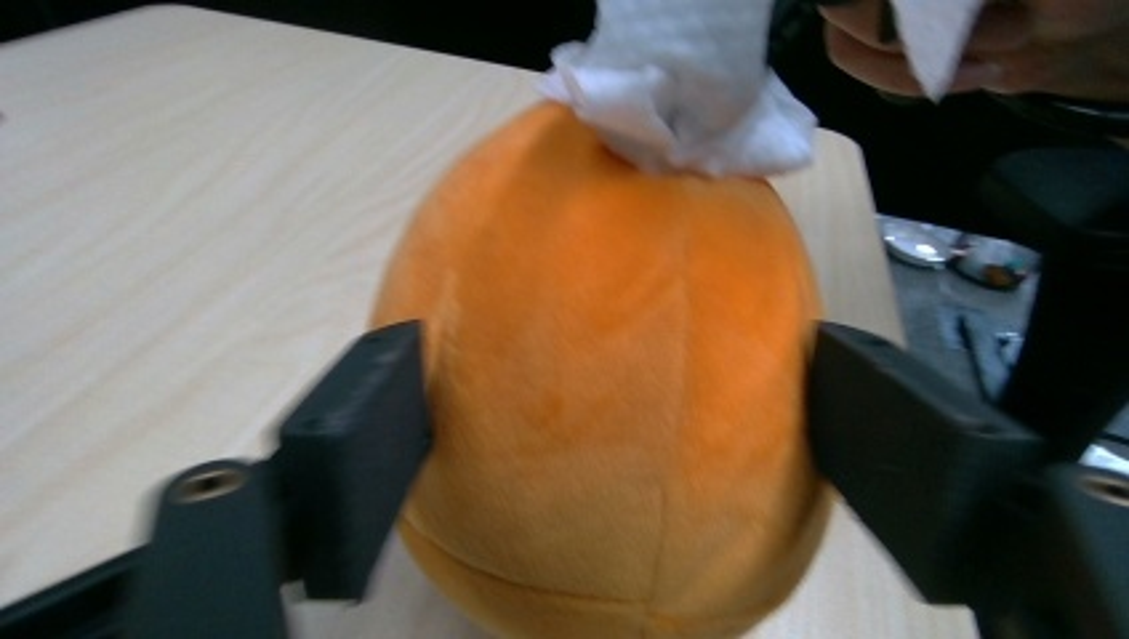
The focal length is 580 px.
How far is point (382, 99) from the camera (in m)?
0.393
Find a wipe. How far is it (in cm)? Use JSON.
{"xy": [669, 83], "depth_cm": 9.5}
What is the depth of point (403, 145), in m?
0.346
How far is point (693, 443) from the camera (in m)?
0.080
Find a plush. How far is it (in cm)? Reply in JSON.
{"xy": [613, 517], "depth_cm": 7.9}
